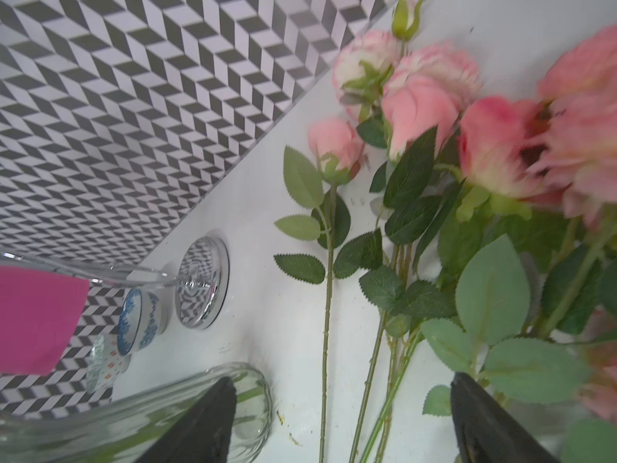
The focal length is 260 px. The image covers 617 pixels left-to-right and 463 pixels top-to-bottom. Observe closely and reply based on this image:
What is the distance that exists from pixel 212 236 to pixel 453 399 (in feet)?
1.32

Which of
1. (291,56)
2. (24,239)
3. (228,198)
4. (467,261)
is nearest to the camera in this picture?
(467,261)

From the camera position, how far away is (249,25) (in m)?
0.32

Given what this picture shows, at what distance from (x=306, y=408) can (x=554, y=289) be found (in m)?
0.22

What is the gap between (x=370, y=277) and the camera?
197 millimetres

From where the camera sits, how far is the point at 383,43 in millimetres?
242

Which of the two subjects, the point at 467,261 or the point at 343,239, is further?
the point at 343,239

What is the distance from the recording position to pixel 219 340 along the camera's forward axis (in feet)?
1.20

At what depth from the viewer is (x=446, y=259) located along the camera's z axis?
0.18m

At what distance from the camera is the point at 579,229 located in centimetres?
14.1

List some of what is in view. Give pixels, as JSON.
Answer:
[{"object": "vase", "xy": [139, 416]}]

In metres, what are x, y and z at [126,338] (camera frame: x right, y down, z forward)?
(-0.329, 0.182, 0.473)

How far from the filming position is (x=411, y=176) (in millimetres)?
184

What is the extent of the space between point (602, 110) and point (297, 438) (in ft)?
1.02

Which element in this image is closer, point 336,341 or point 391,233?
point 391,233

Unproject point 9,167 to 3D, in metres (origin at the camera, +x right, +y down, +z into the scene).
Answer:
(-0.454, -0.091, 0.406)

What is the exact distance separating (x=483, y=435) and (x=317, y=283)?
191 millimetres

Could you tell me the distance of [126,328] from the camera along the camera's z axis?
1.581 feet
